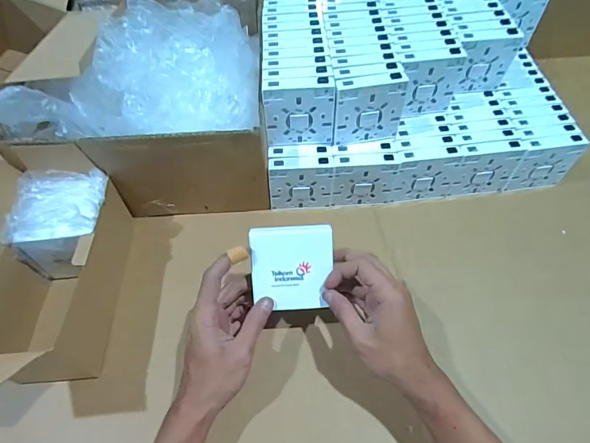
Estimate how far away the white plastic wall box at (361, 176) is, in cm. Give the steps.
Edges: (332, 179), (395, 179)
Physical span ≈ 8.8 cm
Span in the image = 395 − 332 = 63 px
Focal length ≈ 370 px
Distance = focal length × physical span / span in the image = 370 × 8.8 / 63 = 51.7 cm
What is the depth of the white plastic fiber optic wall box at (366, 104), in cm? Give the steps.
Edges: (354, 67), (354, 143)
Physical span ≈ 9.6 cm
Span in the image = 143 − 67 = 76 px
Distance = focal length × physical span / span in the image = 370 × 9.6 / 76 = 46.7 cm
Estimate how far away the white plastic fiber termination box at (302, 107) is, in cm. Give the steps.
Edges: (263, 110), (334, 110)
Physical span ≈ 9.1 cm
Span in the image = 334 − 263 = 71 px
Distance = focal length × physical span / span in the image = 370 × 9.1 / 71 = 47.4 cm
